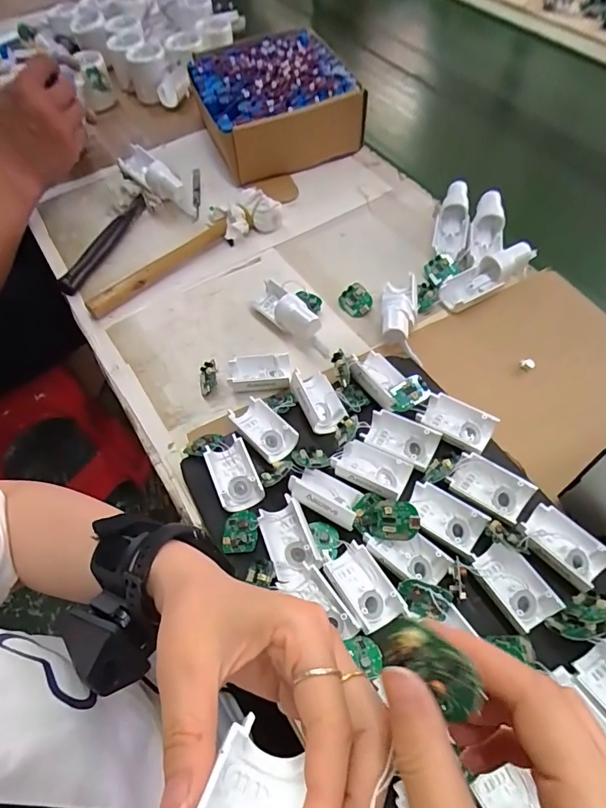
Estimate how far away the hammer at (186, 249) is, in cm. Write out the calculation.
Opposite edges: (95, 319), (278, 201)
True span parallel to the image plane ≈ 25.1 cm
Span in pixels = √((278 - 95)² + (319 - 201)²) = 218 px
Focal length ≈ 470 px
Depth = focal length × true span / span in pixels = 470 × 25.1 / 218 = 54.1 cm
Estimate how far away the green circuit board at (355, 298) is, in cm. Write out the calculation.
Opposite edges: (344, 289), (367, 314)
True span parallel to the image plane ≈ 3.6 cm
Span in pixels = √((367 - 344)² + (314 - 289)²) = 34 px
Depth = focal length × true span / span in pixels = 470 × 3.6 / 34 = 49.8 cm
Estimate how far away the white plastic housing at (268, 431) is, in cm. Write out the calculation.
Opposite edges: (231, 411), (282, 460)
True span parallel to the image plane ≈ 6.1 cm
Span in pixels = √((282 - 231)² + (460 - 411)²) = 71 px
Depth = focal length × true span / span in pixels = 470 × 6.1 / 71 = 40.4 cm
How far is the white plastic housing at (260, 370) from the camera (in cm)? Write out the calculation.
Opposite edges: (227, 374), (292, 370)
True span parallel to the image plane ≈ 6.3 cm
Span in pixels = √((292 - 227)² + (374 - 370)²) = 65 px
Depth = focal length × true span / span in pixels = 470 × 6.3 / 65 = 45.6 cm
